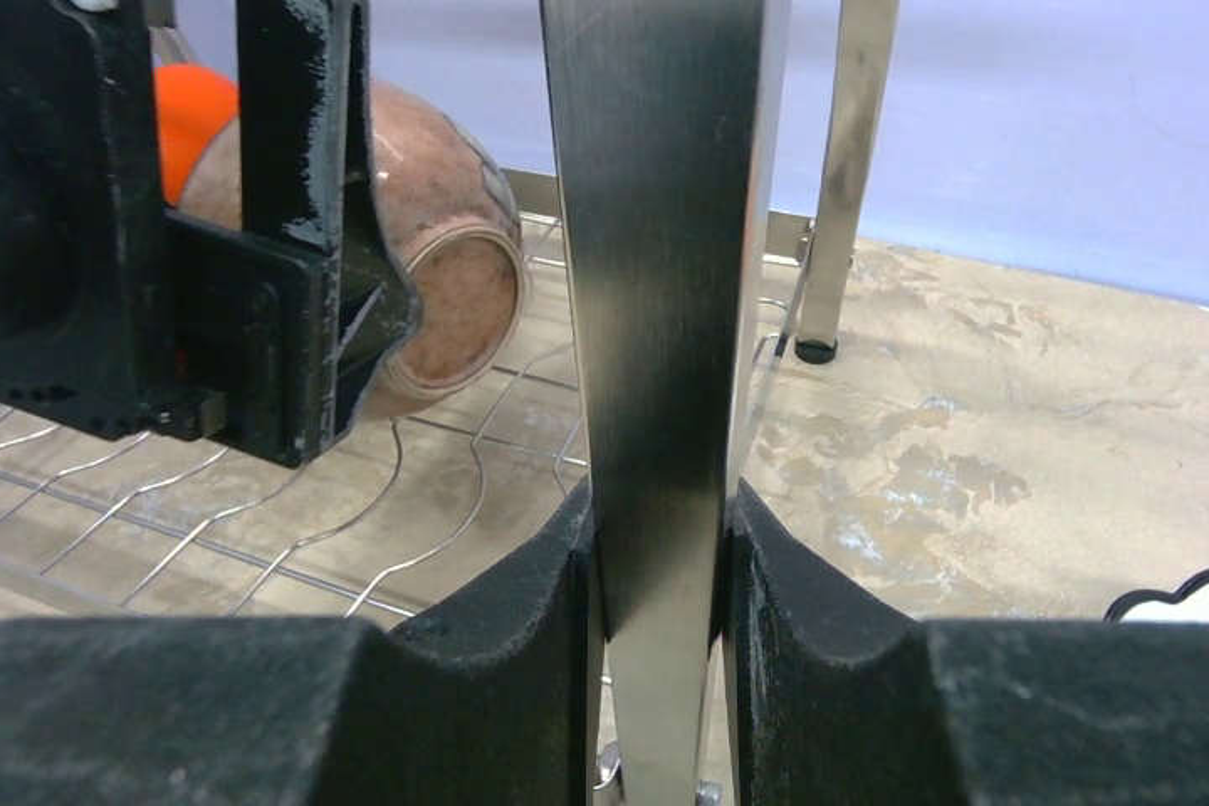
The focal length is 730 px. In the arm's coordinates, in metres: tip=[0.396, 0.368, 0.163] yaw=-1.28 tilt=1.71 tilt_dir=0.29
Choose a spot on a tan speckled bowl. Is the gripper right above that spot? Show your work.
Tan speckled bowl: pixel (447, 210)
Going straight down, the gripper lands at: (681, 773)
Error right in the image ≈ -0.077 m
Error up in the image ≈ 0.131 m
Image right, in the arm's axes = (cos(yaw), sin(yaw)) = (cos(-1.28), sin(-1.28)) = (0.287, -0.958)
Image up, in the arm's axes = (-sin(yaw), cos(yaw)) = (0.958, 0.287)
Move = error right × image right + error up × image up = -0.077 × (0.287, -0.958) + 0.131 × (0.958, 0.287) = (0.103, 0.111) m
New position = tip + move = (0.396, 0.368) + (0.103, 0.111) = (0.499, 0.479) m
Distance to move = √(0.103² + 0.111²) = 0.151 m
Lined up (within 0.02 m)? 0.151 ≥ 0.02, so no
